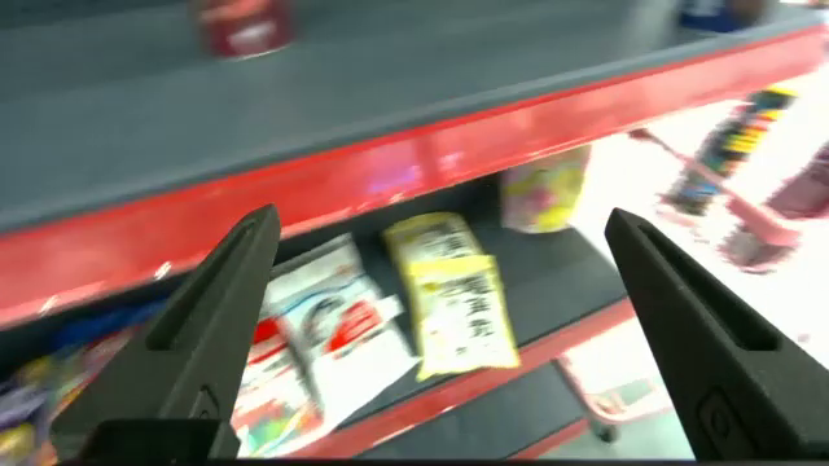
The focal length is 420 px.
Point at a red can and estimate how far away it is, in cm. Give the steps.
Location: (249, 26)
Endpoints: (204, 29), (293, 29)
Apparent span = 293 - 204 = 89 px
Real span ≈ 6.6 cm
Distance from the camera = focal length · real span / apparent span = 420 · 6.6 / 89 = 31.1 cm
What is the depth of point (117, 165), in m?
0.23
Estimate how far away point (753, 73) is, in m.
0.34
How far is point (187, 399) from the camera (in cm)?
7.3
